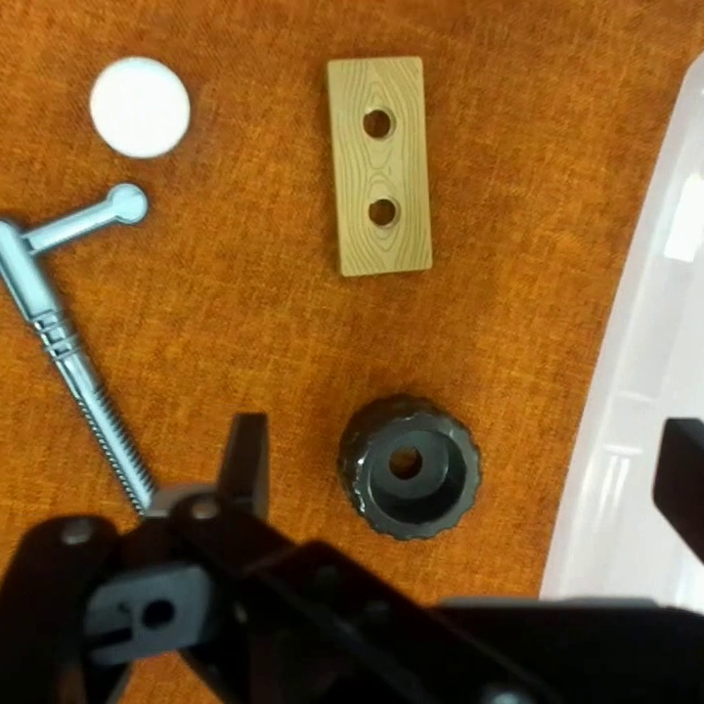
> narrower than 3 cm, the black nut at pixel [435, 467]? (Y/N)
N
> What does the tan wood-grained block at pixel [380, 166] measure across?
I'd put it at 3.9 cm.
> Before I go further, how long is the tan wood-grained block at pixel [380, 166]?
I'd put the tan wood-grained block at pixel [380, 166] at 8.4 cm.
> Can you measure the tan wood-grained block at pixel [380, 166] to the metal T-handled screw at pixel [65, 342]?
Close to 14.1 cm.
